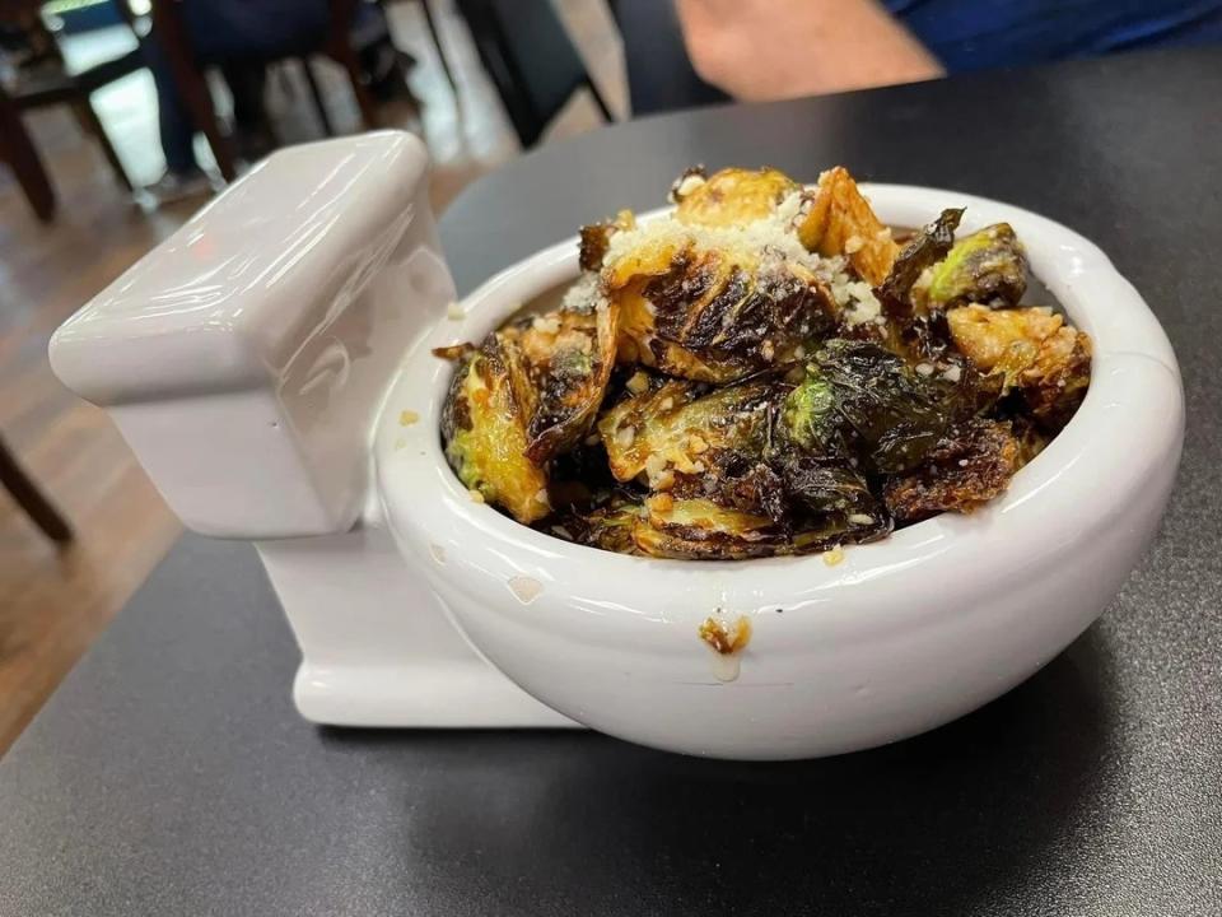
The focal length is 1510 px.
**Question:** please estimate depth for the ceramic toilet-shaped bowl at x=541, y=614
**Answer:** 0.26 m.

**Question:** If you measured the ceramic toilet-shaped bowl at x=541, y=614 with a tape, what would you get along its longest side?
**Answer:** 0.20 m.

